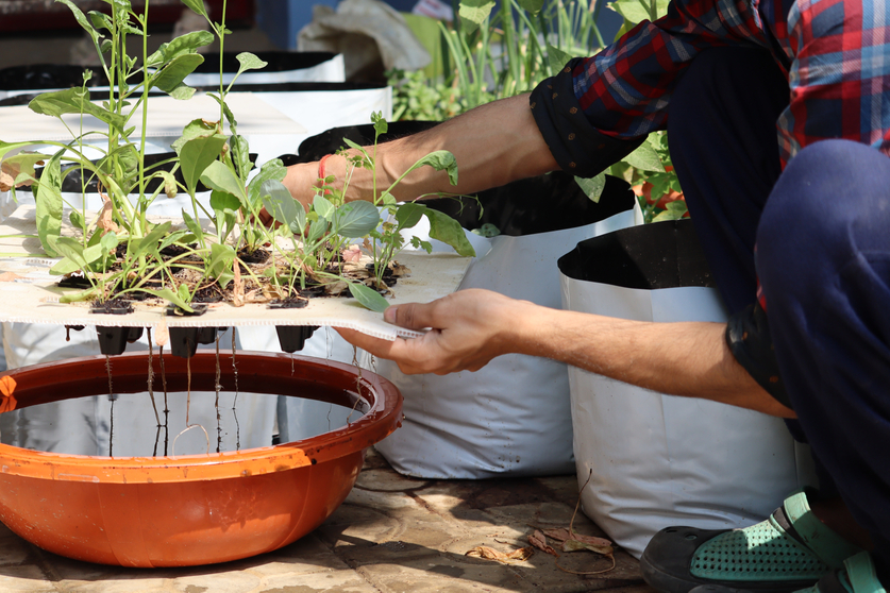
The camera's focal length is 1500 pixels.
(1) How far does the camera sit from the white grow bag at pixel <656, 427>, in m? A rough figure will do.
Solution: 1.48m.
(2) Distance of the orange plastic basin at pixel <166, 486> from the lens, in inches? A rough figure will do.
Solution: That's 55in.
